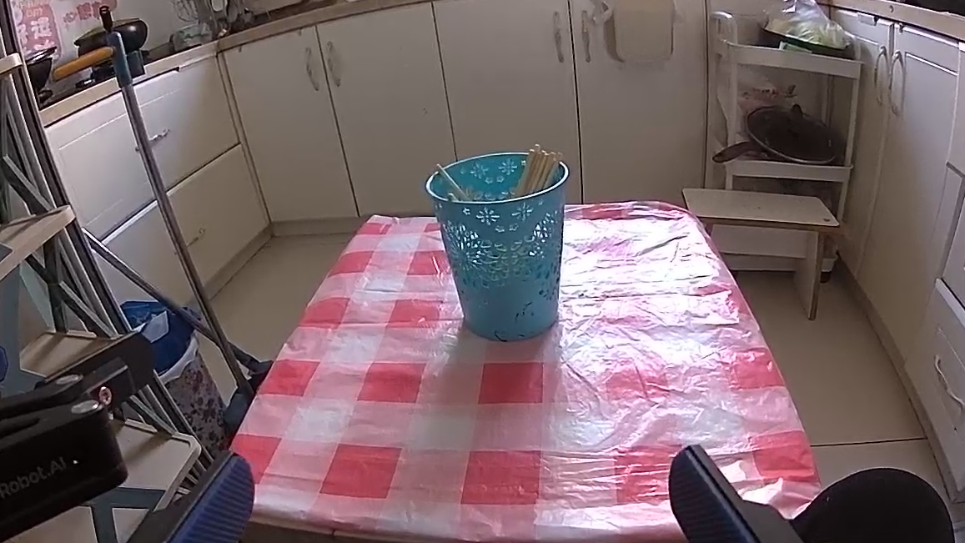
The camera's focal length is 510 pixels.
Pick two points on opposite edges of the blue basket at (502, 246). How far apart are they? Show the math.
True size ≈ 19.5 cm
Opposite edges: (496, 153), (496, 339)
Size in the image = 339 - 153 = 186 px
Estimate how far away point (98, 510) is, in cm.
40.3
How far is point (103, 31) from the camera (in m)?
1.136
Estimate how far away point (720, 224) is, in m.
1.030
